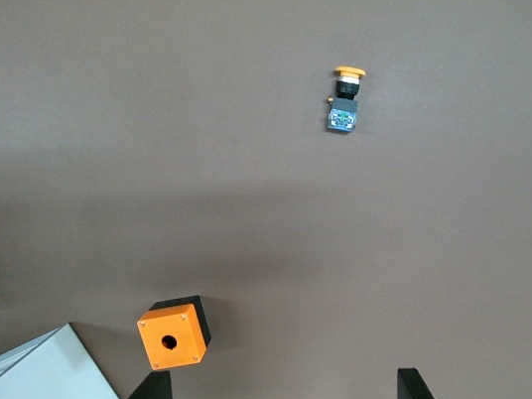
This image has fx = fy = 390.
Q: Align with the orange box at (174, 329): left or right?
1) left
2) right
A: 1)
Q: How much farther forward along the gripper's pointing direction is the orange box at (174, 329) than the fingertips?
1) 353 mm
2) 717 mm
A: 1)
